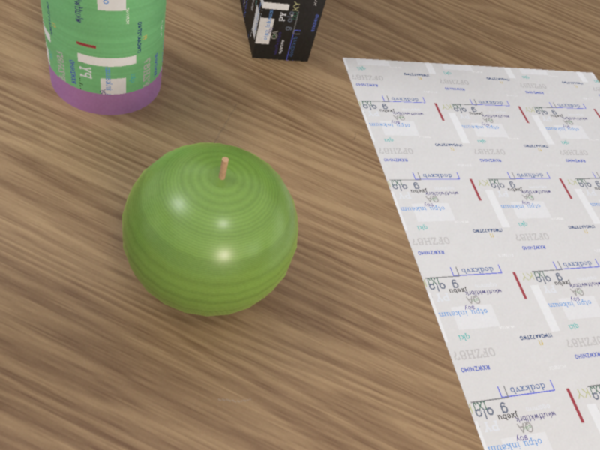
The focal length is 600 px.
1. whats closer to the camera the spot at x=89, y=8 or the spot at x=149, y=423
the spot at x=149, y=423
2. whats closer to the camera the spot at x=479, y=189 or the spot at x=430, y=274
the spot at x=430, y=274
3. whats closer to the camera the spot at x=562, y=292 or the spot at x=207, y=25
the spot at x=562, y=292
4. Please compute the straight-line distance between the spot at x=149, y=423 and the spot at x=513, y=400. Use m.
~0.164 m
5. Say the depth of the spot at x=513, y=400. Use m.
~0.277 m
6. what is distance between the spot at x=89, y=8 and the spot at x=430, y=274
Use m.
~0.209 m
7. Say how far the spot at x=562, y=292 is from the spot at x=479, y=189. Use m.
~0.076 m
